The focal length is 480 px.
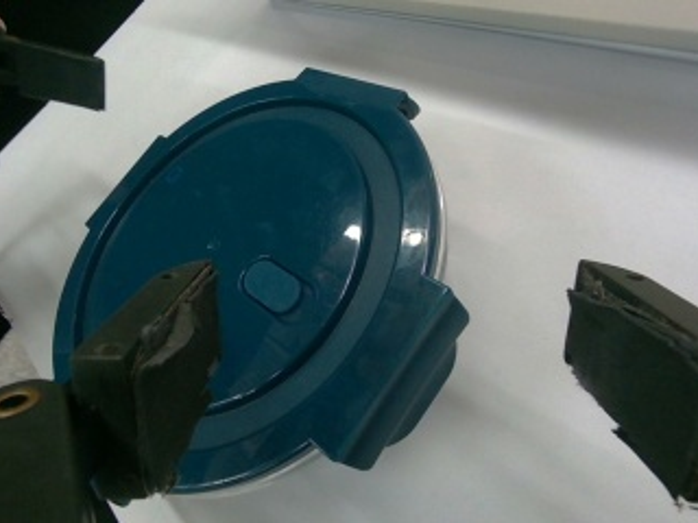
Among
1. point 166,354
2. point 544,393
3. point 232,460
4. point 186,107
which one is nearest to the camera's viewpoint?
point 166,354

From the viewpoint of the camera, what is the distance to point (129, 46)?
41.6 cm

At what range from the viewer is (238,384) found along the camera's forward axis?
13.0 centimetres

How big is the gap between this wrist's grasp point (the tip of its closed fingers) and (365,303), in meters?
0.015

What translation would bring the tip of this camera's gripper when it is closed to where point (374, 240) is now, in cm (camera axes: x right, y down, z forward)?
(-0.3, -1.2, 2.1)

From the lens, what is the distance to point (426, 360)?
11.9cm

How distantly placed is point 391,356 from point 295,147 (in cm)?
8.2

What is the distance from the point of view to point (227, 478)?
0.392 feet

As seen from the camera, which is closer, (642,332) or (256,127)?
(642,332)

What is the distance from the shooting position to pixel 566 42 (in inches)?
8.67

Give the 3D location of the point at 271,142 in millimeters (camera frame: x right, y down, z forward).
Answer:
(-27, -42, 168)

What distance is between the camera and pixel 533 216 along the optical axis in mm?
191

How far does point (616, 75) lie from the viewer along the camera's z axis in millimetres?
203

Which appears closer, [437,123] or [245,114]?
[245,114]

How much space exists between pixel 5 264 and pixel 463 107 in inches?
12.91

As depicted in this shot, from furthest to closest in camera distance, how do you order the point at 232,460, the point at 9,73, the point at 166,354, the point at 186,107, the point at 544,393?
the point at 186,107 > the point at 9,73 > the point at 544,393 > the point at 232,460 > the point at 166,354

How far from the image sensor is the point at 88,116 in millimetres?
388

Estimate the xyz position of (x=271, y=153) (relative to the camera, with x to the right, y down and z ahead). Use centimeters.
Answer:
(-2.7, -3.8, 16.6)

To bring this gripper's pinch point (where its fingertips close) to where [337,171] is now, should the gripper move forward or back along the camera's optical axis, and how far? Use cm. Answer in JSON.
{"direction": "forward", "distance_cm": 3.6}

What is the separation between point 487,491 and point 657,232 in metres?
0.109

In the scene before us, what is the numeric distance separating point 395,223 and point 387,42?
18.6 cm

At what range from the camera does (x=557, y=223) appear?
0.609ft

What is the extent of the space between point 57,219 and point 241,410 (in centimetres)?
28.3

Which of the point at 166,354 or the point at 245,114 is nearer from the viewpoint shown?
the point at 166,354

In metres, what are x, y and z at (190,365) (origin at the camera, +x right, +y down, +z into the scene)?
(-0.026, 0.017, 0.079)

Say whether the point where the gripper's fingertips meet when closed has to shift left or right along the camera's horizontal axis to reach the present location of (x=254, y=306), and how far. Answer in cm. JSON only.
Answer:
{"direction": "left", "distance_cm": 3.7}

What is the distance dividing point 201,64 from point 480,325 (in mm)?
292
